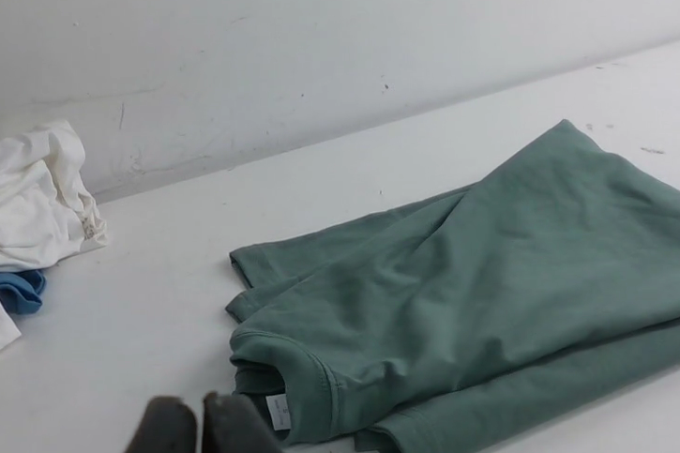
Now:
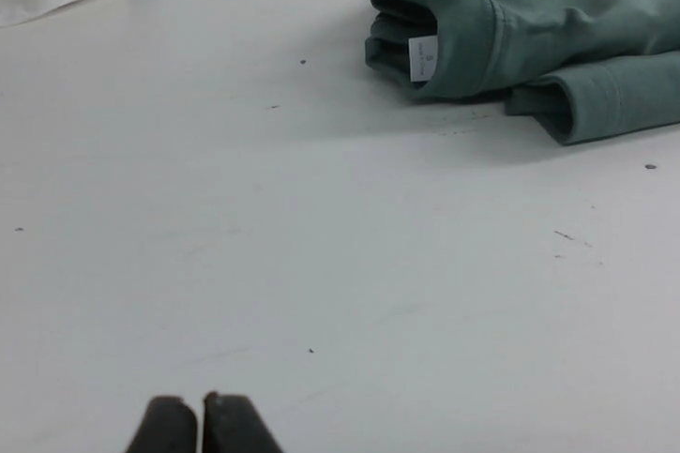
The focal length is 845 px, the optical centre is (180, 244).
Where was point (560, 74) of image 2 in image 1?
[388, 425]
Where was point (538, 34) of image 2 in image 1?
[366, 388]
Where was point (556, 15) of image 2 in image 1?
[377, 370]
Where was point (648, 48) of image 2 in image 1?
[455, 387]
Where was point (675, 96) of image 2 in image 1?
[483, 429]
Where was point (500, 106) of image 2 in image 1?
[350, 442]
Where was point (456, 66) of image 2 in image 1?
[307, 423]
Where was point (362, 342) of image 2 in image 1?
out of view
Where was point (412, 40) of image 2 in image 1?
[268, 398]
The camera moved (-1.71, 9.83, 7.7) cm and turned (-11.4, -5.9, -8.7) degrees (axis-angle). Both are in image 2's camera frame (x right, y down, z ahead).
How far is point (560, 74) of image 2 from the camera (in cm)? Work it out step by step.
Match in image 1: (388, 425)
Lens distortion: small
Without the rotation = (388, 425) rotated by (11.4, 5.9, 8.7) degrees = (459, 293)
Disparity in y = 293 - 74 = 219 px
Pixels from centre = 293 - 244 = 49 px
Depth = (focal length * move down - pixels from centre * move ahead) / disparity = (845 * 9.83 - 49 * 7.7) / 219 = (8306.35 - 377.3) / 219 = 7929.05 / 219 = 36.2 cm
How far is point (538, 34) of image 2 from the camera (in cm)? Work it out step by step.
Match in image 1: (366, 388)
Lens distortion: small
Without the rotation = (366, 388) rotated by (11.4, 5.9, 8.7) degrees = (444, 254)
Disparity in y = 254 - 34 = 220 px
Pixels from centre = 254 - 244 = 10 px
Depth = (focal length * move down - pixels from centre * move ahead) / disparity = (845 * 9.83 - 10 * 7.7) / 220 = (8306.35 - 77) / 220 = 8229.35 / 220 = 37.4 cm
